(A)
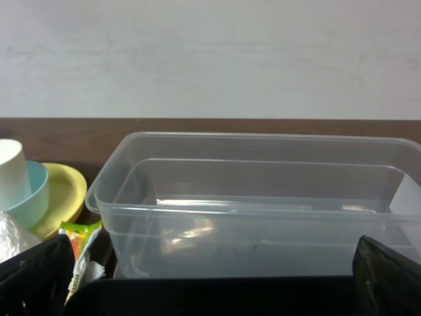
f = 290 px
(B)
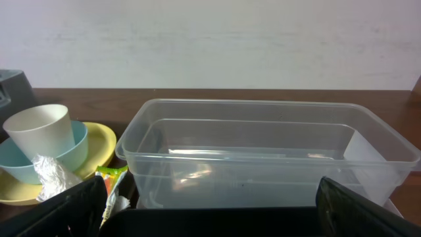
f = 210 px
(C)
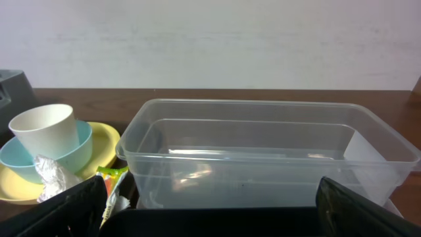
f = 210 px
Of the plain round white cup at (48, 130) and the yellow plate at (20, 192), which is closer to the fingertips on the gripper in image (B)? The plain round white cup.
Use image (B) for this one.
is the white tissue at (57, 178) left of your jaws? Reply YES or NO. YES.
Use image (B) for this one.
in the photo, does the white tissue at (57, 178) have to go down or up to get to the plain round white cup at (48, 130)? Up.
